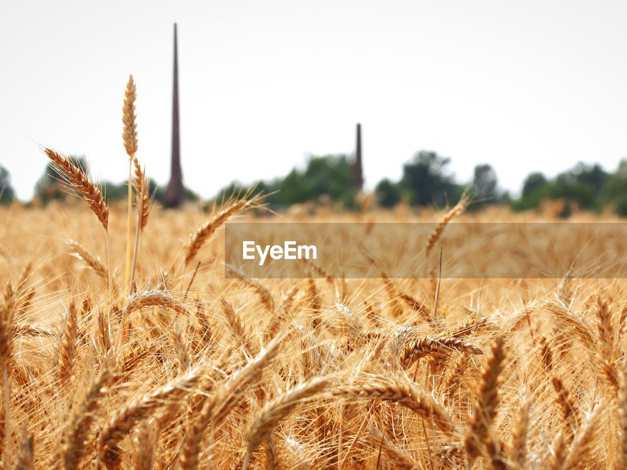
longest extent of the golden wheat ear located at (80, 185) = 0.085m
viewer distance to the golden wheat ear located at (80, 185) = 0.556m
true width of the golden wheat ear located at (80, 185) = 0.015m
